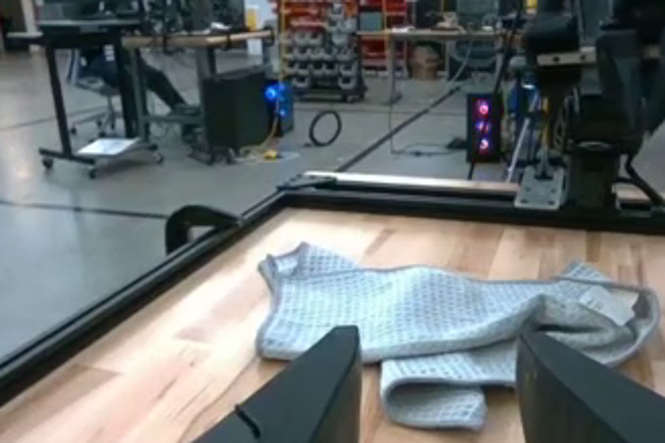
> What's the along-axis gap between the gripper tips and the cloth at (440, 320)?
About 338 millimetres.
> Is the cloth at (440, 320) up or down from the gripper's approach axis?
Down.
